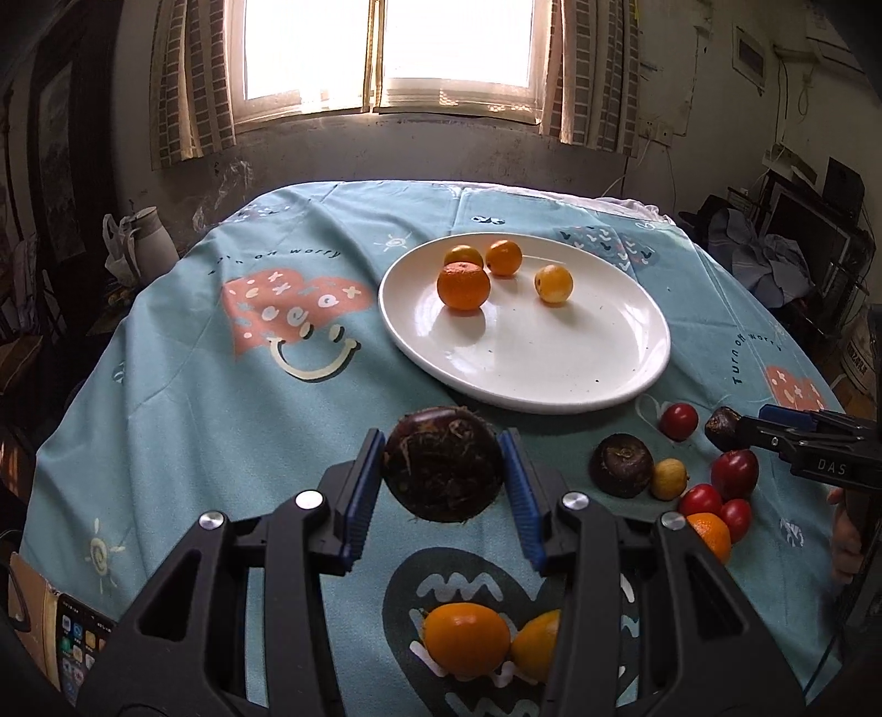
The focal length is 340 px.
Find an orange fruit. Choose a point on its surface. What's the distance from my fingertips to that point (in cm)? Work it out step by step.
Where the fingertips would meet: at (441, 438), depth ≈ 13.1 cm
Orange fruit: at (463, 284), depth ≈ 27.9 cm
Ahead = object depth - fingertip depth = 27.9 - 13.1 = 14.8 cm
Right of the fingertips ≈ 1.9 cm
Down from the fingertips ≈ -8.9 cm
Straight-line distance = sqrt(ahead^2 + right^2 + down^2) = sqrt(14.8^2 + 1.9^2 + (-8.9)^2) = 17.4 cm
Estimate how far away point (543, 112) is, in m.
0.82
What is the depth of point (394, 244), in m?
0.39
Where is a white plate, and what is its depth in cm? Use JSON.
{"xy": [592, 352], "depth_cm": 26.7}
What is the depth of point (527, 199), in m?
0.58
